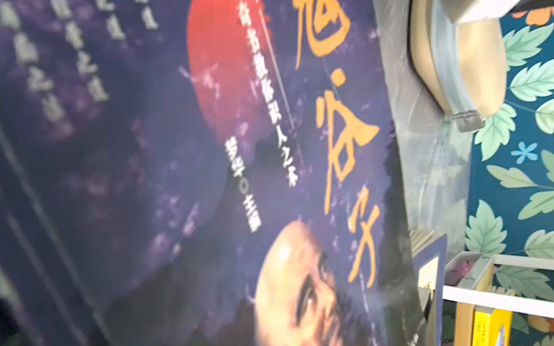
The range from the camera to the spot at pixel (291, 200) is 9.8 centimeters.
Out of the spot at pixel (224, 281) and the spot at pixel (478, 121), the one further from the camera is the spot at pixel (478, 121).
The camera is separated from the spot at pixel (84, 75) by 4.9 centimeters.
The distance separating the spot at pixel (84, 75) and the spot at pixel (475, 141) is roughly 65.4 centimeters.
